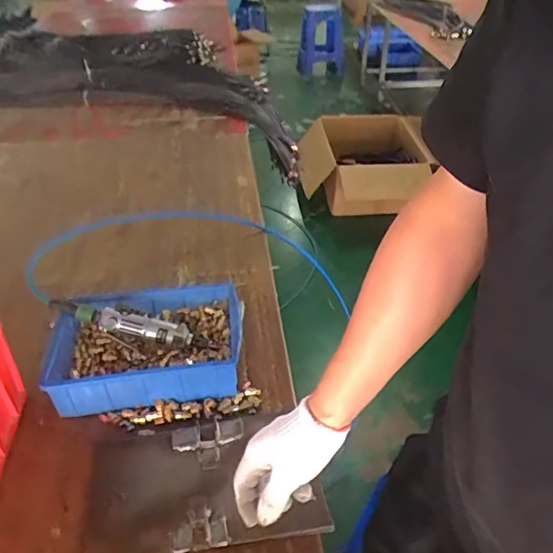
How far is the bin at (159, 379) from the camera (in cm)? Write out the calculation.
Endpoints: (42, 363), (242, 337)
Physical size: about 33.3 cm
Size in pixels = sqrt((242 - 42)^2 + (363 - 337)^2) = 202 px
Focal length: about 500 px
Depth = focal length * physical size / size in pixels = 500 * 33.3 / 202 = 82.4 cm
